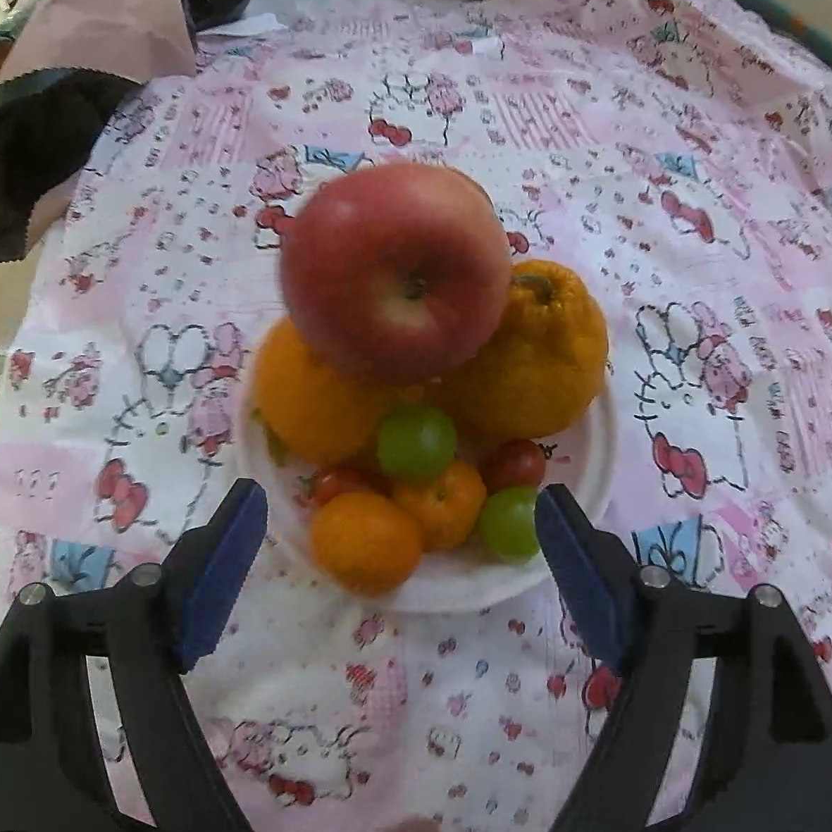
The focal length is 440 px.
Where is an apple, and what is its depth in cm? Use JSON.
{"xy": [394, 261], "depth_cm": 12.0}
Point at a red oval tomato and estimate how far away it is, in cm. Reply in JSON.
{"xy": [516, 464], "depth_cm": 19.7}
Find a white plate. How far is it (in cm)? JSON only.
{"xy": [465, 579], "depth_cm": 17.8}
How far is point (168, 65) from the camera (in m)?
0.376
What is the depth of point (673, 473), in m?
0.213
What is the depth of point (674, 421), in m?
0.229
